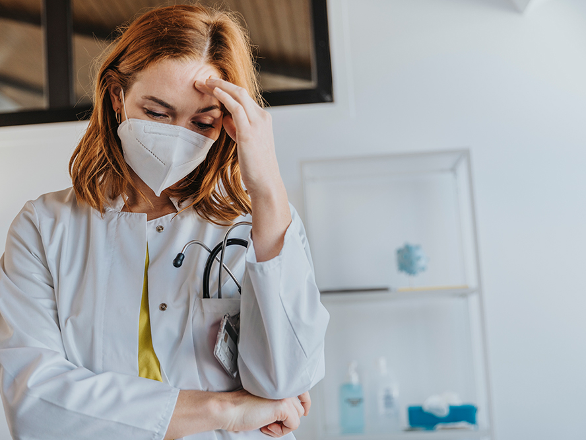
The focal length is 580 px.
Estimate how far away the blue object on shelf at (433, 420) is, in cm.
208.8
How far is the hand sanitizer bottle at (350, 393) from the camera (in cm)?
214.6
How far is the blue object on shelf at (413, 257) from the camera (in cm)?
220.3
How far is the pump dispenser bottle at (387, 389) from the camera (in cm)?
216.8
